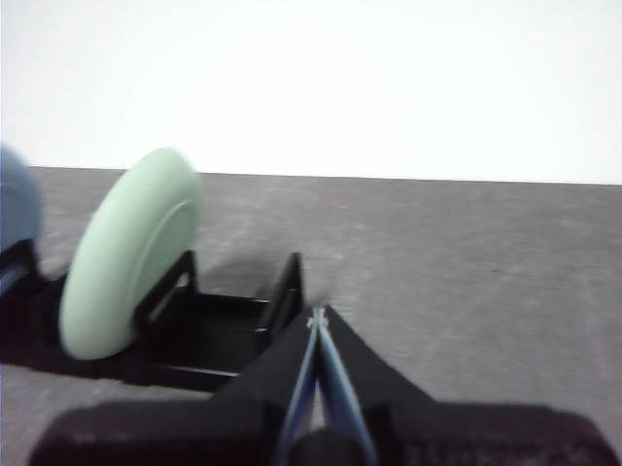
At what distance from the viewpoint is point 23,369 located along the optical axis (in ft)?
1.344

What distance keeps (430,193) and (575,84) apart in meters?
0.276

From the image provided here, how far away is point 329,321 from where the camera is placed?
0.116 metres

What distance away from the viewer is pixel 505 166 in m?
0.760

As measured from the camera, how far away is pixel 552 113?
710mm

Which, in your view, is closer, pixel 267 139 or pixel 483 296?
pixel 483 296

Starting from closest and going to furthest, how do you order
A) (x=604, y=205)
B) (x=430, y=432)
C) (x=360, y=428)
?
(x=430, y=432) → (x=360, y=428) → (x=604, y=205)

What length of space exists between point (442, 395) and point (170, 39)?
713mm

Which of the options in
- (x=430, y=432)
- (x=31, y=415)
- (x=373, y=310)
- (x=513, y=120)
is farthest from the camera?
(x=513, y=120)

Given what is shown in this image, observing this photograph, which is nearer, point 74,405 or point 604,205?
point 74,405

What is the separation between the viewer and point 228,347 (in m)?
0.420

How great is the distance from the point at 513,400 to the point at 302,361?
1.075 feet

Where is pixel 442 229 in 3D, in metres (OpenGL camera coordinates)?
(0.174, 0.003, -0.617)

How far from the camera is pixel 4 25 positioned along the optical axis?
798 mm

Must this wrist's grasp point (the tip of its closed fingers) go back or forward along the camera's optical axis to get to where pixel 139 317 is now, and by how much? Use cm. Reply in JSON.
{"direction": "forward", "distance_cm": 22.7}

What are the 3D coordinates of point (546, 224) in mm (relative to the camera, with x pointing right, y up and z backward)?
(320, 10, -619)

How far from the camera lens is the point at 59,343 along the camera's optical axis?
0.395 m

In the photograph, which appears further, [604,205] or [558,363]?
[604,205]

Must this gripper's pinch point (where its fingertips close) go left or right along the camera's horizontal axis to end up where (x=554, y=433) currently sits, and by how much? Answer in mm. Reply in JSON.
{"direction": "right", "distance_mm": 29}

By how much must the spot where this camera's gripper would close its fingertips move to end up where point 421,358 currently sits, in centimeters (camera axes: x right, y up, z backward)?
(9.4, -9.1, -26.8)

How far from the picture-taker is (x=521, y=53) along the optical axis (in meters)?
0.681

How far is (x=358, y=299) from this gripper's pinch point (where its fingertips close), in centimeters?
35.7

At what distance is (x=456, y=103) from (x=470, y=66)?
59mm

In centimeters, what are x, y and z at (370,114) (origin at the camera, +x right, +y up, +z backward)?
(9.0, 20.5, -76.3)

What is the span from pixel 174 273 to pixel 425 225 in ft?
1.196

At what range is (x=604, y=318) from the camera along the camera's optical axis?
44.0 centimetres

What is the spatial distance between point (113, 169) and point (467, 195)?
2.240ft
